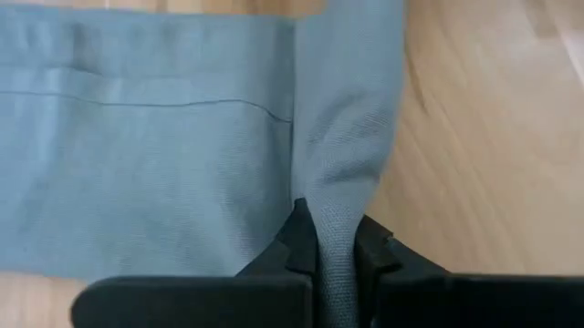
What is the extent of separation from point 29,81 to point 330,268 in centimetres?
16.1

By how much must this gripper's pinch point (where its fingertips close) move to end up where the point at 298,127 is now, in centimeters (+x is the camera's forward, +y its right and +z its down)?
(1.4, -0.8, -3.6)

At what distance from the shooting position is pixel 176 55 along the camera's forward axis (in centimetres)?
13.9

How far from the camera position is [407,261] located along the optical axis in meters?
0.062

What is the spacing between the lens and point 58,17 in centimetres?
14.5

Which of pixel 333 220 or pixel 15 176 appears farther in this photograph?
pixel 15 176

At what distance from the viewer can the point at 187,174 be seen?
0.406 ft

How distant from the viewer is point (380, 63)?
0.358ft

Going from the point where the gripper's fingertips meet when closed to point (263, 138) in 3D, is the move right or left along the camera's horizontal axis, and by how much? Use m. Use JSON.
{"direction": "left", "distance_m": 0.023}

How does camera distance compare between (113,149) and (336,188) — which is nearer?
(336,188)

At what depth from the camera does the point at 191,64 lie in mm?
138

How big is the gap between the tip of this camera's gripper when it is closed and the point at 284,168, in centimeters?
2.8

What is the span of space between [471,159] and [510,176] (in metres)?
0.017

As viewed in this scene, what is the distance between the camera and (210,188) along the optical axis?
0.395 ft

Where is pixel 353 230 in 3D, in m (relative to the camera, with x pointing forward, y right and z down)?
(0.079, 0.016, 0.017)

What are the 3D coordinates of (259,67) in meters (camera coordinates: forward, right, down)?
(0.134, -0.016, -0.045)

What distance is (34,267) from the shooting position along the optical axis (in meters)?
0.118

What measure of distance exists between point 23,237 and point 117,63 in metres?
0.085

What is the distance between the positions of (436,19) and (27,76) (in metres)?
0.196

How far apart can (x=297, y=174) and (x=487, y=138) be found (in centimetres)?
8.2

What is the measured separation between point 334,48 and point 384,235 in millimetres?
79

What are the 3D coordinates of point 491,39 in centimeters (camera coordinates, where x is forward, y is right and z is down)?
(13.6, 9.1, -5.9)

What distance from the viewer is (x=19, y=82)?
137 millimetres

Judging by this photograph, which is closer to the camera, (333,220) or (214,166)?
(333,220)

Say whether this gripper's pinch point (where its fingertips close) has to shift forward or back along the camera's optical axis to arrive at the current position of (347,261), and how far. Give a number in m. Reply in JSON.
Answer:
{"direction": "back", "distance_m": 0.034}
